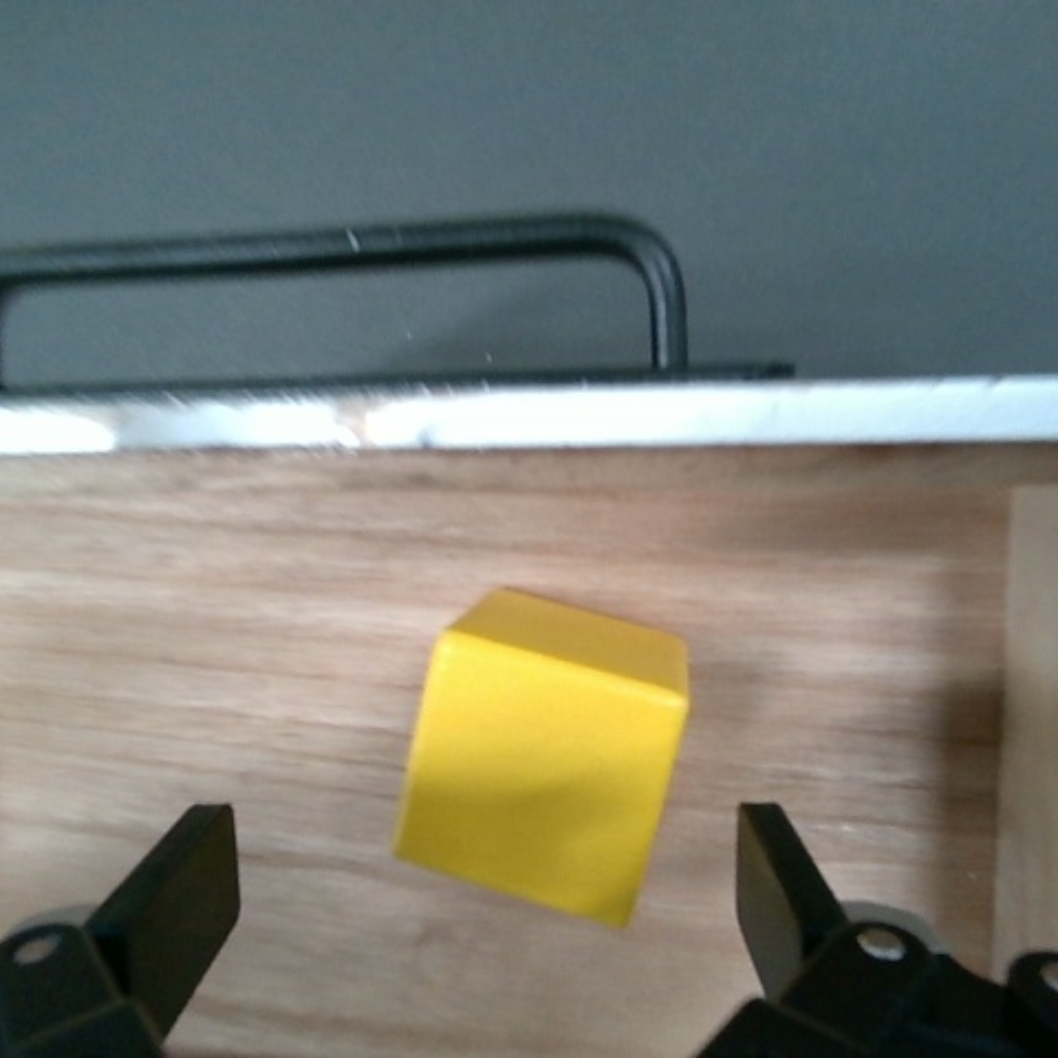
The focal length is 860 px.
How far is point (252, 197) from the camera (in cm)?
31.7
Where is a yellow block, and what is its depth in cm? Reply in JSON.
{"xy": [543, 757], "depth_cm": 16.7}
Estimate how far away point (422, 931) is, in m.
0.234
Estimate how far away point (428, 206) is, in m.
0.308
